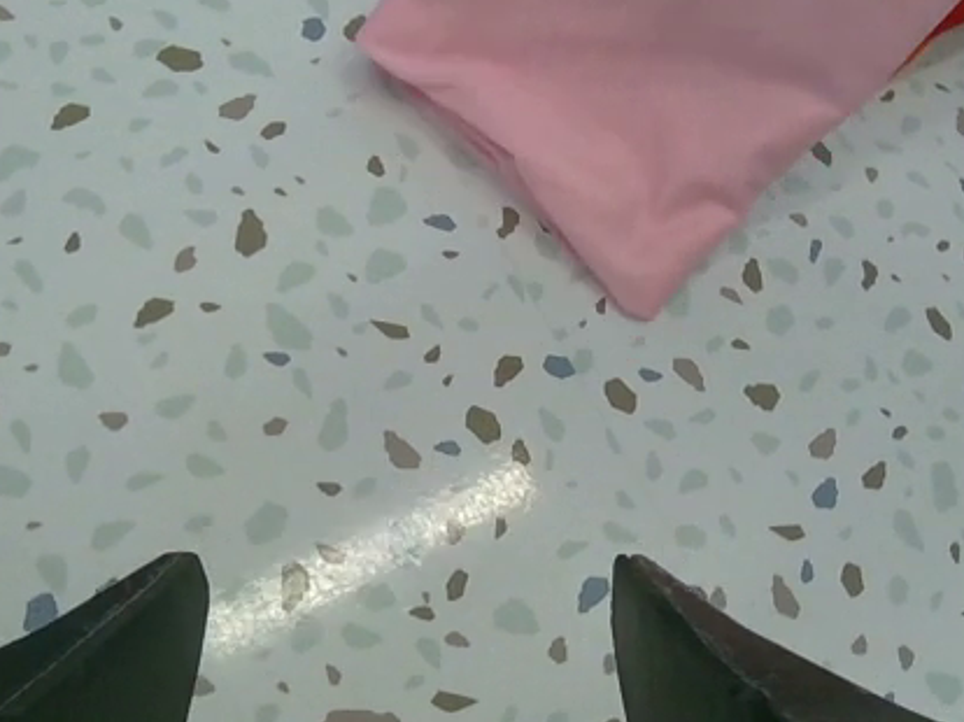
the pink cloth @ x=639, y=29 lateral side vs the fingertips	right
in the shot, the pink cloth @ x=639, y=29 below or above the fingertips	above
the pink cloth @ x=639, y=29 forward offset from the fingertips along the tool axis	32.9 cm
